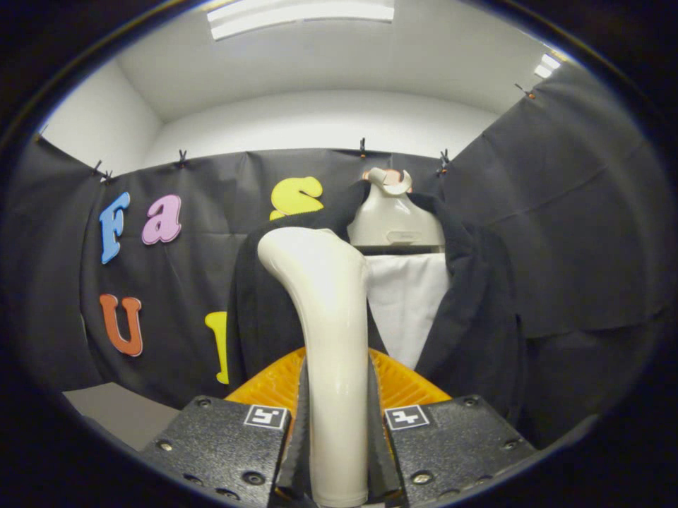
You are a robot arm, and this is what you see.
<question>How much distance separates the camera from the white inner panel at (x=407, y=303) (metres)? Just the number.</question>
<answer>0.232</answer>
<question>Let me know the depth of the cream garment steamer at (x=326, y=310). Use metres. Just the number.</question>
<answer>0.118</answer>
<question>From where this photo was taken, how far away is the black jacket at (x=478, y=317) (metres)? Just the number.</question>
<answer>0.223</answer>
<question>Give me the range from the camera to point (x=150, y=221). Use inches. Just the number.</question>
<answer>26.0</answer>
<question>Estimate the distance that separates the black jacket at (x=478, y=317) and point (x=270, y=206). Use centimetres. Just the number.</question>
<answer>72.3</answer>
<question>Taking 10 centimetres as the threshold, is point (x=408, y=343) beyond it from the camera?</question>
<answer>yes</answer>
